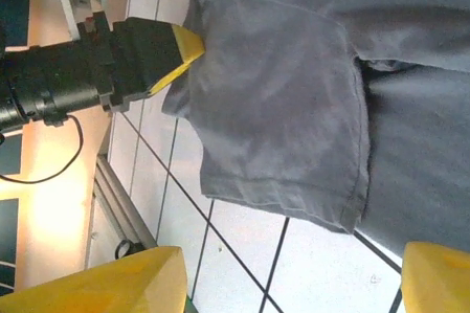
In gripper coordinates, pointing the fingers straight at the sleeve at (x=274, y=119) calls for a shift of 0.4 inches to the left and 2.8 inches down.
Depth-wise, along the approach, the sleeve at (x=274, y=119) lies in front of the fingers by 8.1 inches.
